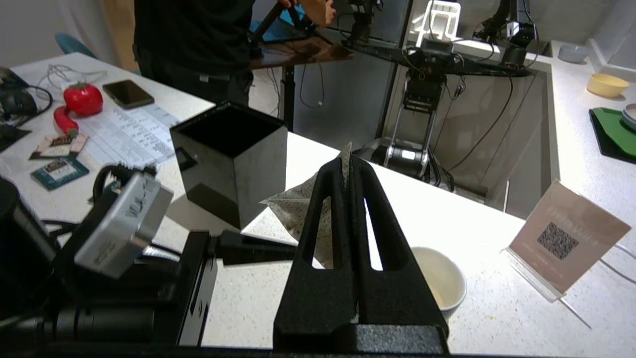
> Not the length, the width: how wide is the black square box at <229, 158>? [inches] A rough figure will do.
around 7in
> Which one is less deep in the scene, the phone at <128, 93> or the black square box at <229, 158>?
the black square box
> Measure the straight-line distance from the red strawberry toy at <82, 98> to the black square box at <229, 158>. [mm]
around 563mm
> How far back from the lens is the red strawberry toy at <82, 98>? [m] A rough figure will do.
around 0.75m
